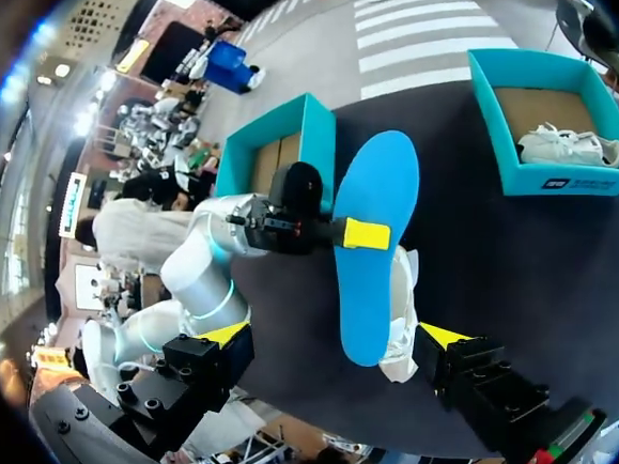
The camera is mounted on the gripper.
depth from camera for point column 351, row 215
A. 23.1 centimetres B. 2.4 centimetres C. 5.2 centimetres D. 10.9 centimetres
A
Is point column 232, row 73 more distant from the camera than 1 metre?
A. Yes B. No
A
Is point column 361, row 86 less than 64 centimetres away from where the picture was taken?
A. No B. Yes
A
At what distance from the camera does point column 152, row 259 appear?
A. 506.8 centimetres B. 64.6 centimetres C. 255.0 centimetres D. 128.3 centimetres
D
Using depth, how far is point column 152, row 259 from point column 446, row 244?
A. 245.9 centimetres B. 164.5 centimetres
B
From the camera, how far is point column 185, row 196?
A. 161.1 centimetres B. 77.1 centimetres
A
